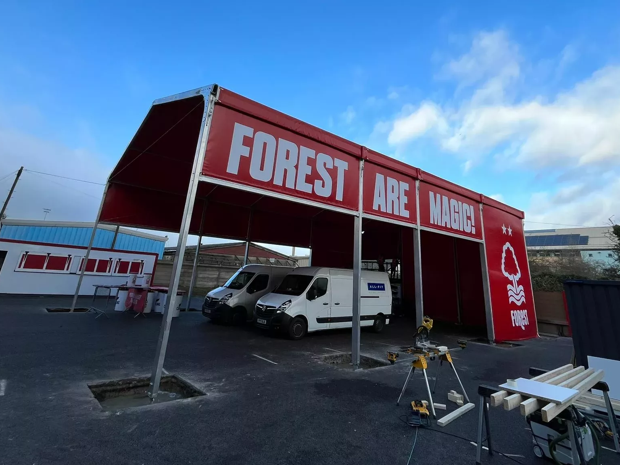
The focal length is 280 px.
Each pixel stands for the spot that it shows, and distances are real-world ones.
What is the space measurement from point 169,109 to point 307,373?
20.3 feet

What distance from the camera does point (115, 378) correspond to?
4.69 m

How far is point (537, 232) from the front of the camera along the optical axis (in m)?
50.6

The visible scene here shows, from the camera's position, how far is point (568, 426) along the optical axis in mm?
2244

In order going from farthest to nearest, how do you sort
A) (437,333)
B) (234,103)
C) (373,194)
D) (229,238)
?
(229,238), (437,333), (373,194), (234,103)

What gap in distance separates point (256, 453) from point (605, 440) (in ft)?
13.5

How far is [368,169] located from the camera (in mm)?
7582

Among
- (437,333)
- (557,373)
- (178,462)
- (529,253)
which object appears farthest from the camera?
(529,253)

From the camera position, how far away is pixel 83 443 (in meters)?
2.84

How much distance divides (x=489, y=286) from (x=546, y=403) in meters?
8.73

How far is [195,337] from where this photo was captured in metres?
8.07

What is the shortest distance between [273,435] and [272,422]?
1.10ft

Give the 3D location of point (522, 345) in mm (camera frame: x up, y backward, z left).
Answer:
(-3941, -9551, -7472)

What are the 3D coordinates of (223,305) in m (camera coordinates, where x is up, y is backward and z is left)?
(-2.54, -10.14, 2.99)

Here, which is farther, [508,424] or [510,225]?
[510,225]

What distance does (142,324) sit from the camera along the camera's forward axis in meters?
9.80

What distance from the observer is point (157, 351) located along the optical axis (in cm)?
423

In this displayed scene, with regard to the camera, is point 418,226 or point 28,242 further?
point 28,242

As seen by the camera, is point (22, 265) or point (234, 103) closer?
point (234, 103)

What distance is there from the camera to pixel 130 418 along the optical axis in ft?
11.2

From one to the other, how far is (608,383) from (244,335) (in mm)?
8109

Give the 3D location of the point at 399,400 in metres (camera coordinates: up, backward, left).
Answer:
(-2.48, -4.12, -1.33)

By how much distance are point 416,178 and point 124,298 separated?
11874mm
